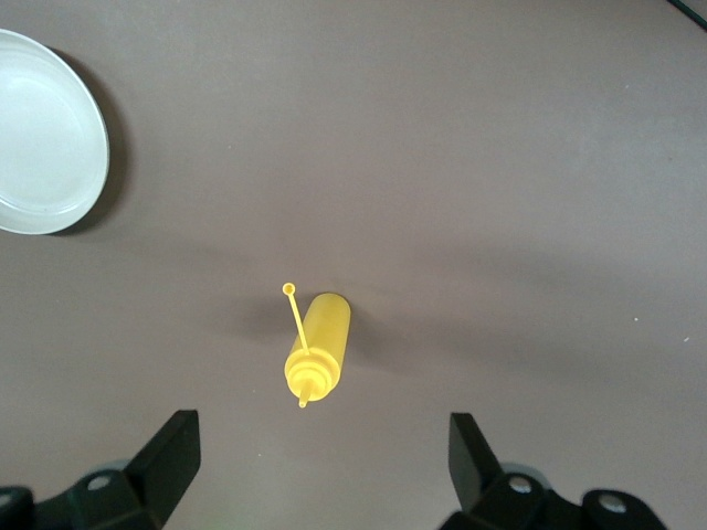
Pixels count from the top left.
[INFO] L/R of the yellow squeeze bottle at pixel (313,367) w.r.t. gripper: left
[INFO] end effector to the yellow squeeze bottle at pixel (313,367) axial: 7 in
